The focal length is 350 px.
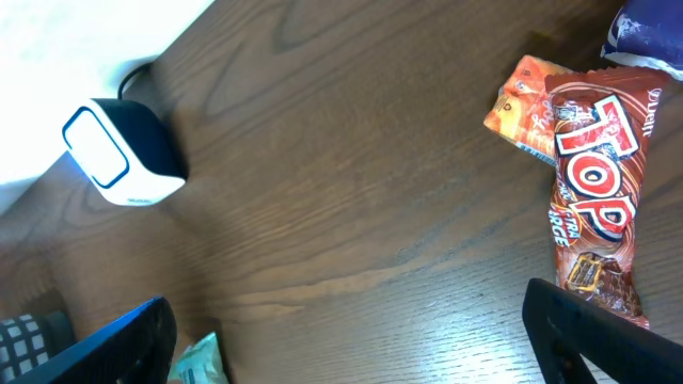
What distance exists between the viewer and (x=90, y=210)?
0.548 meters

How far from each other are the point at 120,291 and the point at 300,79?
0.441m

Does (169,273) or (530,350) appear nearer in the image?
(530,350)

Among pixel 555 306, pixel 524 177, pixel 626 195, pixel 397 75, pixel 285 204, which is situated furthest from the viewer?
pixel 285 204

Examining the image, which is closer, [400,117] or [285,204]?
[400,117]

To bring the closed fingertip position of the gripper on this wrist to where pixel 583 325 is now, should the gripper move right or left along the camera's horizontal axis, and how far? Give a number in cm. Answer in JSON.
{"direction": "right", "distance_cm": 5.0}

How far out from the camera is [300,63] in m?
0.336

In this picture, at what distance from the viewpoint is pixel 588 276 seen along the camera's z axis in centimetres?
20.8

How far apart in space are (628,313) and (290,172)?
0.286 m

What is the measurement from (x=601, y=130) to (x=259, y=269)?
0.328m

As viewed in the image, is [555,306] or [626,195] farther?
[626,195]

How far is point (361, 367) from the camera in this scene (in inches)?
13.23

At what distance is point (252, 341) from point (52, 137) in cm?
43.4

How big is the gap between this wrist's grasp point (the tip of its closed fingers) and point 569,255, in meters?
0.186

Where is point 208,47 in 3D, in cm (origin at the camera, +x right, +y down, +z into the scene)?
(-14.8, -16.3, 39.2)

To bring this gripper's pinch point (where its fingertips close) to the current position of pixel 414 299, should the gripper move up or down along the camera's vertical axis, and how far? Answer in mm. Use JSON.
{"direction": "down", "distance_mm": 61}

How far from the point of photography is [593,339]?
0.219 feet

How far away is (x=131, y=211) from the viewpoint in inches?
19.40

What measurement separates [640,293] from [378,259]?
187 millimetres

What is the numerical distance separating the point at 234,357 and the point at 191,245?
0.148 m

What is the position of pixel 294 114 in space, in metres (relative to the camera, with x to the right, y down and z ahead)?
(-0.044, -0.076, 0.345)

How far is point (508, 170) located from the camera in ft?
0.849

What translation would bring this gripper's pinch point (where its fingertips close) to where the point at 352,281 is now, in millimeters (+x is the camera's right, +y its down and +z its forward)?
(14, 52, 237)

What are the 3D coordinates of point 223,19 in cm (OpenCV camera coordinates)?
(-12.6, -18.8, 37.7)

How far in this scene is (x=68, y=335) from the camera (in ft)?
1.966

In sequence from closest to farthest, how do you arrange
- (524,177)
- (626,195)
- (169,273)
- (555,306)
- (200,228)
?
(555,306)
(626,195)
(524,177)
(200,228)
(169,273)

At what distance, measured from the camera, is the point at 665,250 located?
219 millimetres
